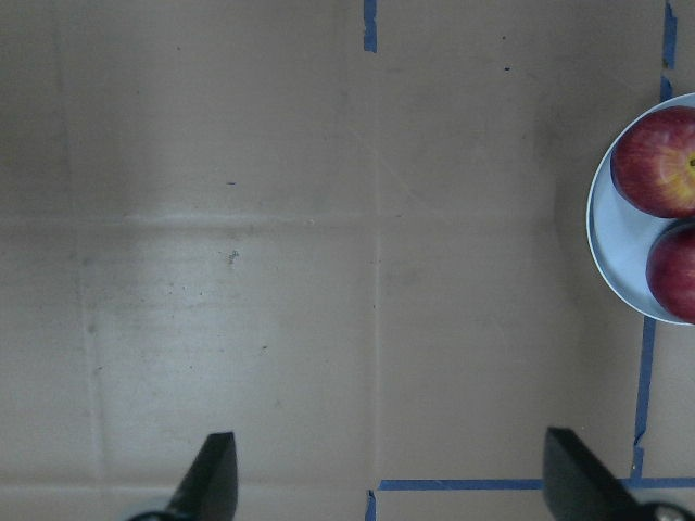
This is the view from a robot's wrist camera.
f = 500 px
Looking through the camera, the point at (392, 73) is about 398 millimeters away.
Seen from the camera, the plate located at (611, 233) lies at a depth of 407 millimeters.
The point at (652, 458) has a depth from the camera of 445 millimeters.
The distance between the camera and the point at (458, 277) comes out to 423 millimeters.
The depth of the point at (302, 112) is 403 millimeters.
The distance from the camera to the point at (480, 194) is 412 millimeters.
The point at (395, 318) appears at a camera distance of 429 millimeters.
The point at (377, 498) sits 455 millimeters from the camera.
